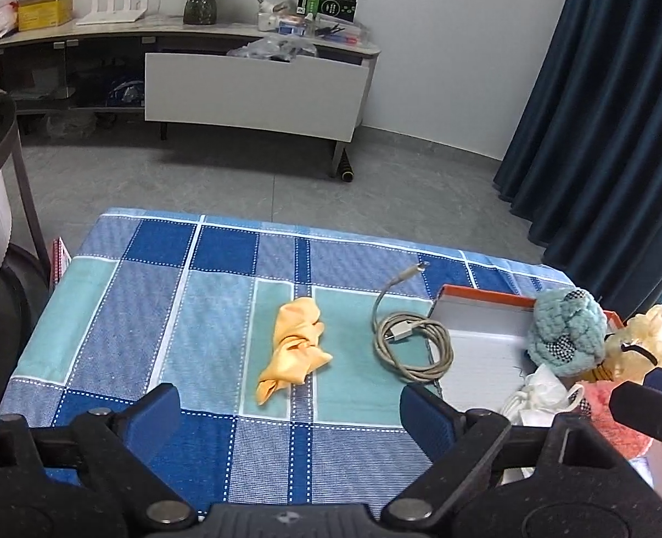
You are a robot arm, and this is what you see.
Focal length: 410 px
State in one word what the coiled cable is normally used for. Connecting
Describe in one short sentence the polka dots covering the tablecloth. The tablecloth has a checked pattern, not polka dots.
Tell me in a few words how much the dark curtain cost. Can't tell from the photo.
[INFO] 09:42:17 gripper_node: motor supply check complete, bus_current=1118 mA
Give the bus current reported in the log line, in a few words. 1118 mA
Compute the depth of the blue checked tablecloth seen at <161, 306> in camera coordinates. Roughly is fine. Write numbers in words. twenty-eight centimetres
